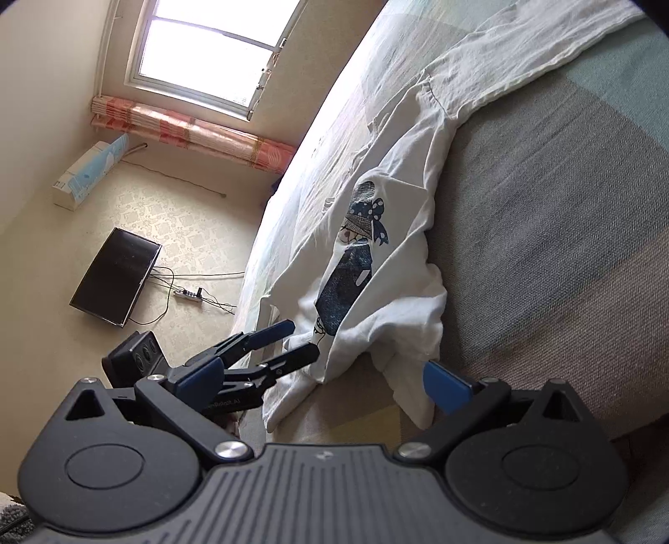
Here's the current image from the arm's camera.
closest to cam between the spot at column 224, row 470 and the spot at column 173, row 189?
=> the spot at column 224, row 470
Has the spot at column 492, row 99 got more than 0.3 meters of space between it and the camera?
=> no
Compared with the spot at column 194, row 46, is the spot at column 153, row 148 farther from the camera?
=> yes
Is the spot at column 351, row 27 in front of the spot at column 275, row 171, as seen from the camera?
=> yes
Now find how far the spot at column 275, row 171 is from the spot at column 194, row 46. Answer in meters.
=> 1.48 meters
